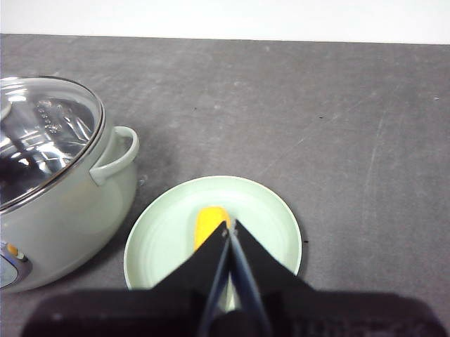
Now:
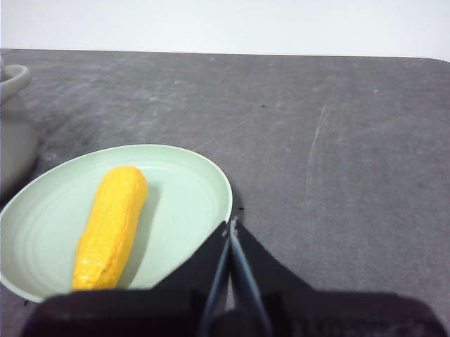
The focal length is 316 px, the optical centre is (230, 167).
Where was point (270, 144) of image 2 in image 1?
[329, 169]
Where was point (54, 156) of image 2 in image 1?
[146, 177]
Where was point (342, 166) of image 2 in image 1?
[395, 197]
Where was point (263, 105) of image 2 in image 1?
[320, 117]
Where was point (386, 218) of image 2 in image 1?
[431, 259]
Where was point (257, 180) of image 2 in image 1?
[319, 211]
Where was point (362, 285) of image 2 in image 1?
hidden
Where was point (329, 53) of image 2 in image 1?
[389, 39]
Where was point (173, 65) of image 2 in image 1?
[230, 59]
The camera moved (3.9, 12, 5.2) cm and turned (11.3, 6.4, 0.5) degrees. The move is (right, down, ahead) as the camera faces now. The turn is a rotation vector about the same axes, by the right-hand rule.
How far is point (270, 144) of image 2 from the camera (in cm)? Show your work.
Match in image 1: (329, 169)
Lens distortion: small
With the camera's turn undone = (329, 169) rotated by (-11.3, -6.4, -0.5) degrees = (293, 231)
Shift in y = 231 - 144 = 87 px
Pixels from centre = 231 - 167 = 64 px
Depth = (focal length * move down - pixels from centre * move ahead) / shift = (316 * 12 - 64 * 5.2) / 87 = (3792 - 332.8) / 87 = 3459.2 / 87 = 39.8 cm
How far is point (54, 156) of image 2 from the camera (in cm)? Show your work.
Match in image 1: (146, 177)
Lens distortion: small
With the camera's turn undone = (146, 177) rotated by (-11.3, -6.4, -0.5) degrees = (104, 243)
Shift in y = 243 - 156 = 87 px
Pixels from centre = 243 - 167 = 76 px
Depth = (focal length * move down - pixels from centre * move ahead) / shift = (316 * 12 - 76 * 5.2) / 87 = (3792 - 395.2) / 87 = 3396.8 / 87 = 39.0 cm
